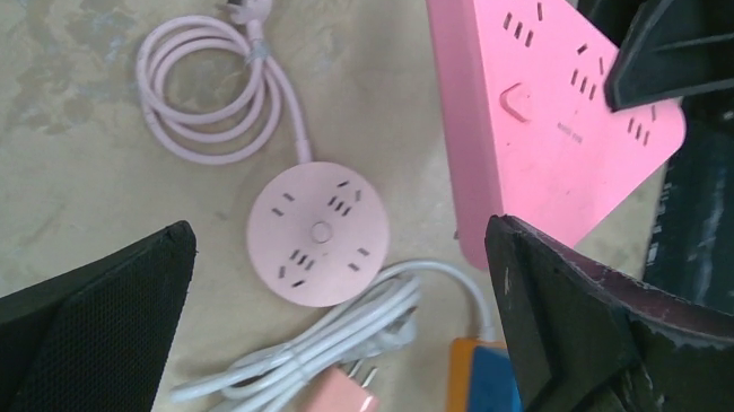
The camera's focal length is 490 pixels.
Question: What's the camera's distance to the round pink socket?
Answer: about 34.0 cm

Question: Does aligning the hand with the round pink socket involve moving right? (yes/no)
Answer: no

